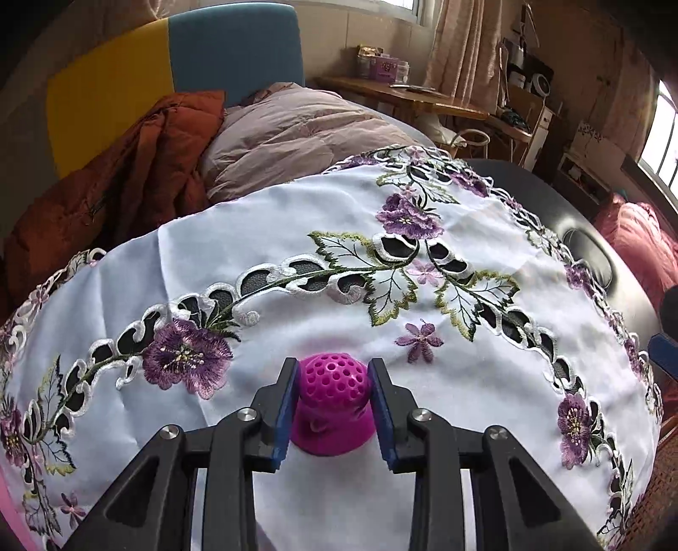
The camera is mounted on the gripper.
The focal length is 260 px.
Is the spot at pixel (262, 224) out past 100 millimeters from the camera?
yes
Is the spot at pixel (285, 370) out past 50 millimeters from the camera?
yes
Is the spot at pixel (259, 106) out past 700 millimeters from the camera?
no
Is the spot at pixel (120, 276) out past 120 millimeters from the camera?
yes
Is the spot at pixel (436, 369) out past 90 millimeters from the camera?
yes
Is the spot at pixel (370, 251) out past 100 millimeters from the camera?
yes
